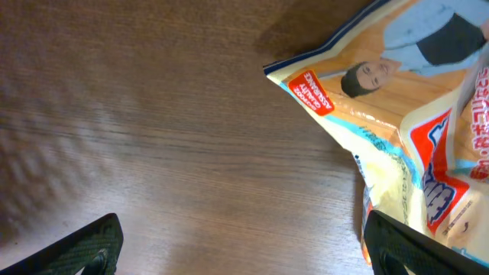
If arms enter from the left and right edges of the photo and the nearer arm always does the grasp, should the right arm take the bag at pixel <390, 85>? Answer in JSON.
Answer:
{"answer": "yes"}
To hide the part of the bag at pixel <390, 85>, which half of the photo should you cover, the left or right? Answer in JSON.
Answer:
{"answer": "right"}
